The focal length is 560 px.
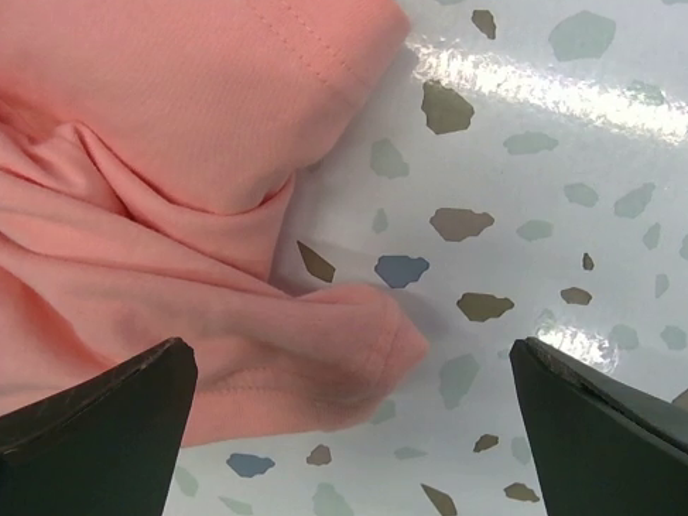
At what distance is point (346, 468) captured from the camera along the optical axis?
8.57 inches

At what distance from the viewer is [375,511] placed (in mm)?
219

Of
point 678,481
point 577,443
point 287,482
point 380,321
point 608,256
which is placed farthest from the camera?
point 287,482

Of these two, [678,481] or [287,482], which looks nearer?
[678,481]

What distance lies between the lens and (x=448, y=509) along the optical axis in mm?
214

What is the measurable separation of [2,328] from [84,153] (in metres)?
0.06

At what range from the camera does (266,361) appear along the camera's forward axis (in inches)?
6.80

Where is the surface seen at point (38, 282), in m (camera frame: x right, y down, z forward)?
(-0.093, 0.007, 0.171)

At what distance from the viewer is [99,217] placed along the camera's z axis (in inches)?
6.50

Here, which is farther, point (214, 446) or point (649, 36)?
point (214, 446)

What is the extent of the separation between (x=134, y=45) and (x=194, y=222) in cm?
5.0

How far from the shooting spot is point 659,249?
0.598ft

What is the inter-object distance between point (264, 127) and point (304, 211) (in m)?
0.05

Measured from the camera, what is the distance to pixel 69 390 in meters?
0.10

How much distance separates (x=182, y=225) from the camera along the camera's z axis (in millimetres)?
168

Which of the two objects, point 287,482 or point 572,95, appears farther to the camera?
point 287,482

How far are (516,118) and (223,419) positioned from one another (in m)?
0.14

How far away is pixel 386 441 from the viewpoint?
212 millimetres

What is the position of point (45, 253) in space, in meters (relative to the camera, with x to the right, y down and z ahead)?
(-0.091, -0.001, 0.170)

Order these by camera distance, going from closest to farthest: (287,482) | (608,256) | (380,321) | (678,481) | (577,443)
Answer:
(678,481) < (577,443) < (380,321) < (608,256) < (287,482)

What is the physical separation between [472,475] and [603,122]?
0.14 m

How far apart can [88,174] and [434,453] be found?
155 millimetres

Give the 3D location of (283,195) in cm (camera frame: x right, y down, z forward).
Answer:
(-1.9, -2.0, 17.9)
